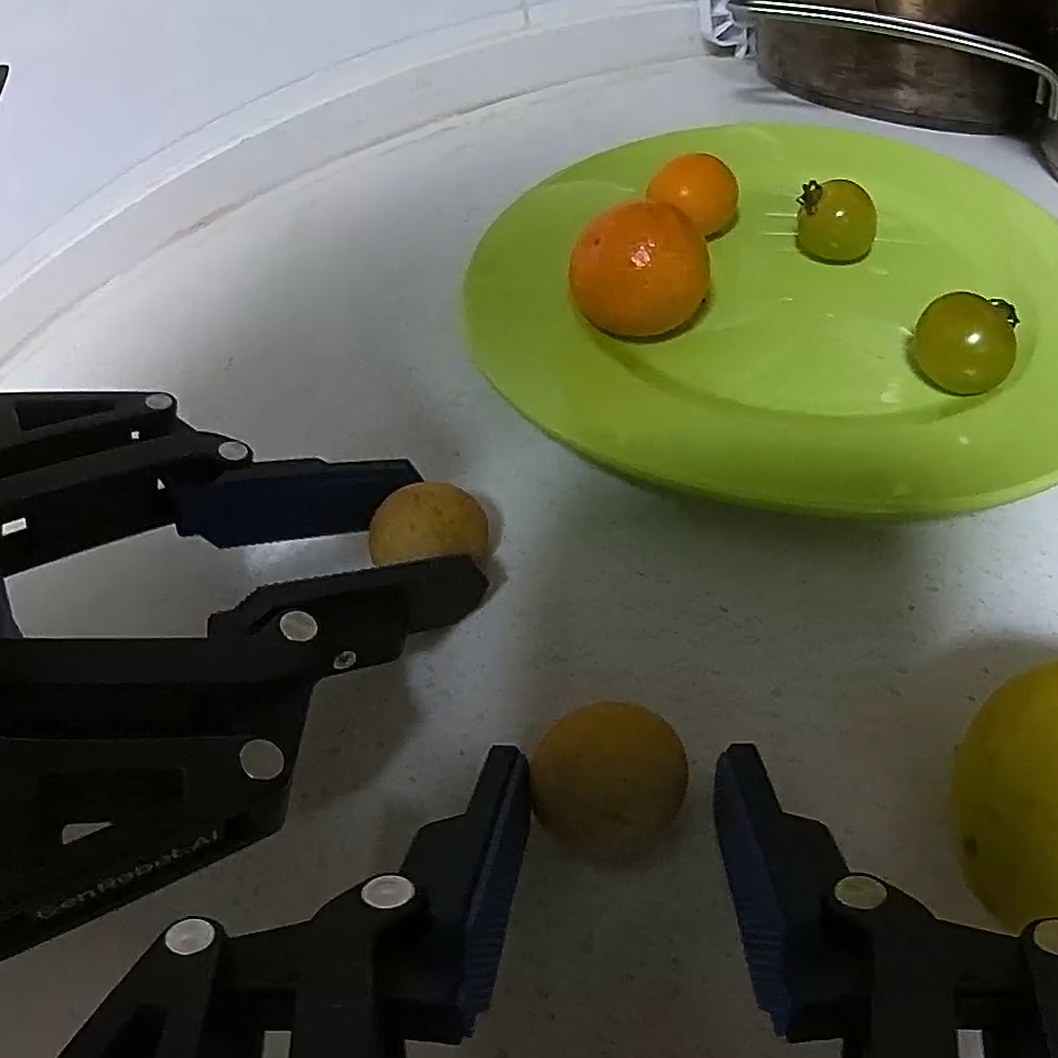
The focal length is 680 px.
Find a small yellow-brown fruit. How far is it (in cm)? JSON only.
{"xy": [429, 525], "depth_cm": 14.2}
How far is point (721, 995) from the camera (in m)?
0.105
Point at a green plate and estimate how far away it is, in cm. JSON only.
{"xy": [1030, 450], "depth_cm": 13.9}
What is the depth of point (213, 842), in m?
0.080
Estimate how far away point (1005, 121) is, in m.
0.274
